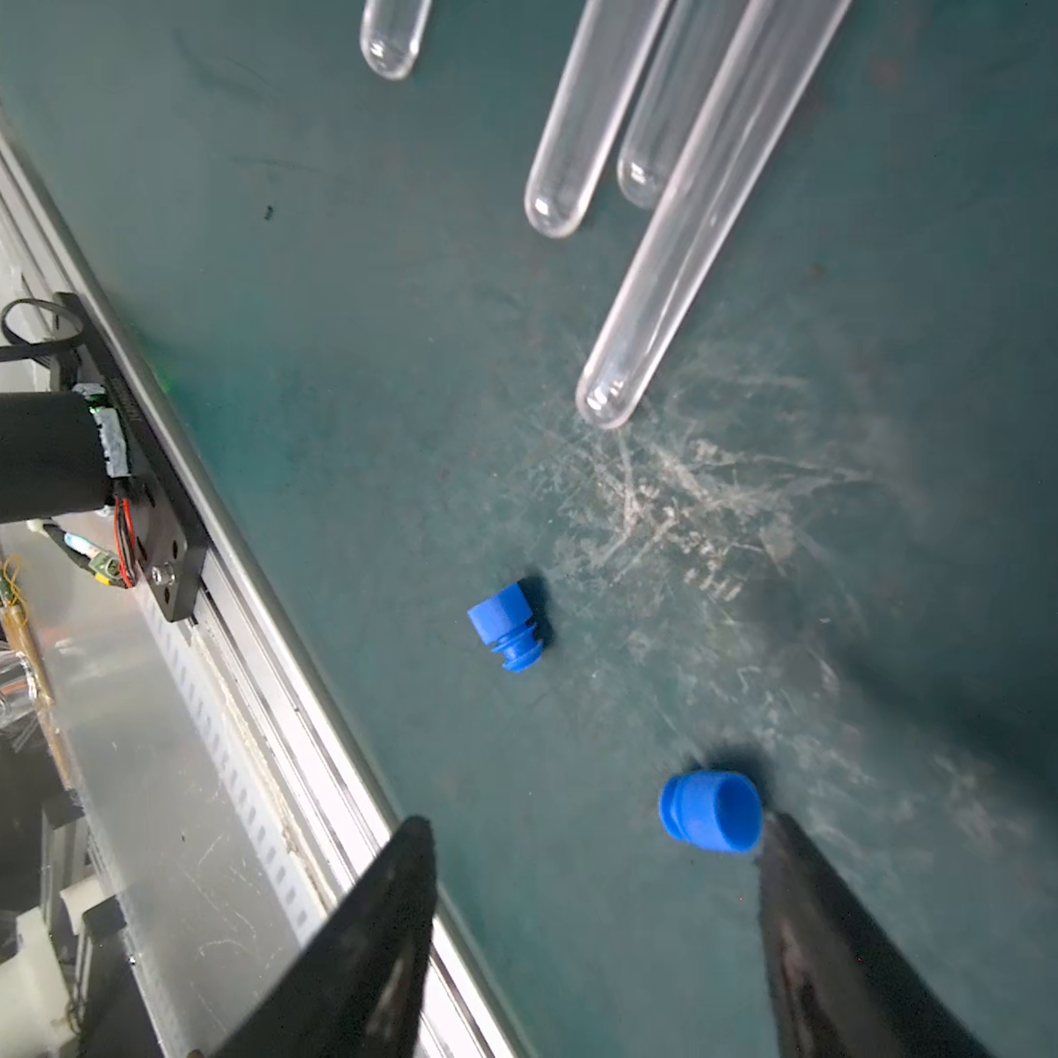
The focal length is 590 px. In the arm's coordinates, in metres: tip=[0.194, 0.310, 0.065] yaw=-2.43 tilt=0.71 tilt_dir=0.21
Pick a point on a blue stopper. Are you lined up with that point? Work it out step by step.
Blue stopper: pixel (504, 622)
Spot straight below the gripper: (725, 725)
Error right in the image ≈ -0.056 m
Error up in the image ≈ 0.015 m
Image right, in the arm's axes = (cos(yaw), sin(yaw)) = (cos(-2.43), sin(-2.43)) = (-0.757, -0.653)
Image up, in the arm's axes = (-sin(yaw), cos(yaw)) = (0.653, -0.757)
Move = error right × image right + error up × image up = -0.056 × (-0.757, -0.653) + 0.015 × (0.653, -0.757) = (0.052, 0.025) m
Goal = tip + move = (0.194, 0.310) + (0.052, 0.025) = (0.246, 0.335) m
Distance to move = √(0.052² + 0.025²) = 0.058 m
Lined up (within 0.02 m)? 0.058 ≥ 0.02, so no
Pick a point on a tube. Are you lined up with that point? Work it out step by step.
Tube: pixel (780, 41)
Spot straight below the gripper: (725, 725)
Error right in the image ≈ 0.008 m
Error up in the image ≈ 0.128 m
Image right, in the arm's axes = (cos(yaw), sin(yaw)) = (cos(-2.43), sin(-2.43)) = (-0.757, -0.653)
Image up, in the arm's axes = (-sin(yaw), cos(yaw)) = (0.653, -0.757)
Move = error right × image right + error up × image up = 0.008 × (-0.757, -0.653) + 0.128 × (0.653, -0.757) = (0.078, -0.102) m
Goal = tip + move = (0.194, 0.310) + (0.078, -0.102) = (0.272, 0.208) m
Distance to move = √(0.078² + (-0.102)²) = 0.128 m
Lined up (within 0.02 m)? 0.128 ≥ 0.02, so no
